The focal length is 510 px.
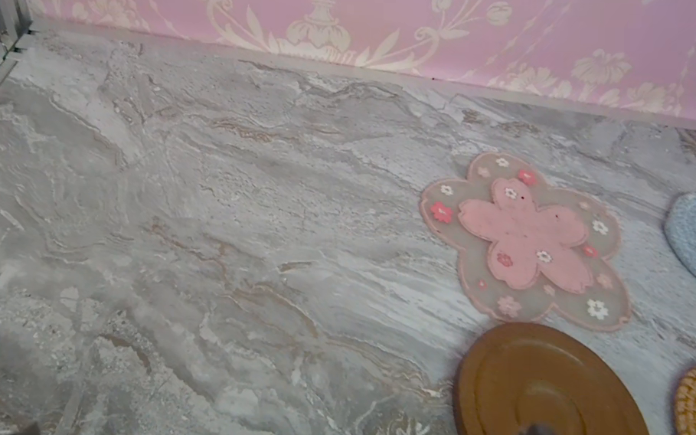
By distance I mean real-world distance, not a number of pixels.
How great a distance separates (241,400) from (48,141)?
247 millimetres

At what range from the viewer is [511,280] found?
15.38 inches

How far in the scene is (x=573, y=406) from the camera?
0.34m

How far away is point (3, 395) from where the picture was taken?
0.902 feet

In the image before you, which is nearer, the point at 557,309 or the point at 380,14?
the point at 557,309

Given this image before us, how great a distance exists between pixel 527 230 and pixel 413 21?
21.5 centimetres

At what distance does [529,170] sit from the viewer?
0.46 meters

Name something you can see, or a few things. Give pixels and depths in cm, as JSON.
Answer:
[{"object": "dark brown coaster", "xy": [544, 384], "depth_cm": 34.2}, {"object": "pink flower coaster", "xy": [528, 250], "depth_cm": 41.0}]

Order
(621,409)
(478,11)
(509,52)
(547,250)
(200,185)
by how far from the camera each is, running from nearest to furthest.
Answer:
1. (621,409)
2. (200,185)
3. (547,250)
4. (478,11)
5. (509,52)

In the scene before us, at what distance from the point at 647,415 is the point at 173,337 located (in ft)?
0.96

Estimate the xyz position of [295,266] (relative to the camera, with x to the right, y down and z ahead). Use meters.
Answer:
(-0.039, 0.031, 0.361)

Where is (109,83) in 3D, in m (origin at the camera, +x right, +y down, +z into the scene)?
(-0.215, -0.112, 0.432)

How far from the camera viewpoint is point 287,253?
365 mm

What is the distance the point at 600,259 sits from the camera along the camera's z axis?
0.42 meters

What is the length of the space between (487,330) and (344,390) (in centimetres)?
10.8

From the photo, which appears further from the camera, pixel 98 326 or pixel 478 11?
pixel 478 11

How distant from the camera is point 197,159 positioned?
1.316 feet

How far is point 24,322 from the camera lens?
0.30m
